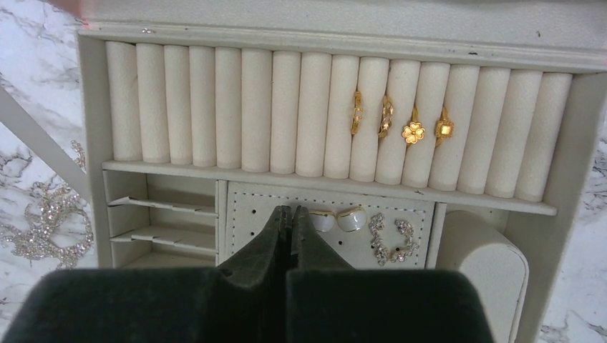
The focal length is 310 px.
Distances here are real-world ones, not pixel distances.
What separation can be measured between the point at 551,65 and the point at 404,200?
0.262 ft

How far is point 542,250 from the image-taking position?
14.4cm

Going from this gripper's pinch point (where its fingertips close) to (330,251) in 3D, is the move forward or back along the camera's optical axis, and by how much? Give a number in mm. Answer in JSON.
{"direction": "back", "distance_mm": 59}

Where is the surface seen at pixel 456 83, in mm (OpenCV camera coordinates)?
(68, -41, 139)

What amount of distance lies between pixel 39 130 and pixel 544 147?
0.217m

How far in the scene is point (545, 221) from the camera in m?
0.144

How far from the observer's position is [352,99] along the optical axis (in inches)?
5.76

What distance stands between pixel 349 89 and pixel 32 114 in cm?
25.0

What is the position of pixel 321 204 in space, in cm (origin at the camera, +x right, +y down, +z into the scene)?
(0.8, 1.5, 15.3)

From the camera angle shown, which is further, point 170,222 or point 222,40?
point 170,222

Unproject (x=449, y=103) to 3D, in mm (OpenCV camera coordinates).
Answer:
(67, -32, 142)

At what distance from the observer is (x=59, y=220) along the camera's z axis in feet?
0.845

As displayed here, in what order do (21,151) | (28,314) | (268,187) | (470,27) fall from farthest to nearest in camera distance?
1. (21,151)
2. (268,187)
3. (470,27)
4. (28,314)

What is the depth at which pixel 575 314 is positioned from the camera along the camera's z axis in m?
0.232

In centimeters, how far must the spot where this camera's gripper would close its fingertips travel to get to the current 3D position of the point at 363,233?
3.6

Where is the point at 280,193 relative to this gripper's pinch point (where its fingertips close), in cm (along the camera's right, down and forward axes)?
(-0.7, -0.9, 0.5)

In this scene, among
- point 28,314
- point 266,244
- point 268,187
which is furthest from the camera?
point 268,187

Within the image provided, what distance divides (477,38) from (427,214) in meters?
0.078

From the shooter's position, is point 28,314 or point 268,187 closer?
point 28,314

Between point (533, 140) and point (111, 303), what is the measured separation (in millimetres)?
170

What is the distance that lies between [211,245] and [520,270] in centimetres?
15.2

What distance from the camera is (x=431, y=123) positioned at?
0.145 meters

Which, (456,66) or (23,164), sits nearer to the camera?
(456,66)

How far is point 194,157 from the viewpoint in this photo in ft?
0.527

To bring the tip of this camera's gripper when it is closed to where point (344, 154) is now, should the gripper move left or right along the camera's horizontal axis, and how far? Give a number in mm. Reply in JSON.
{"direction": "right", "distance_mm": 25}

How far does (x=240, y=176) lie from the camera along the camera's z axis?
15.1 cm

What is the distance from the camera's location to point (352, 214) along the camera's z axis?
14.7 cm
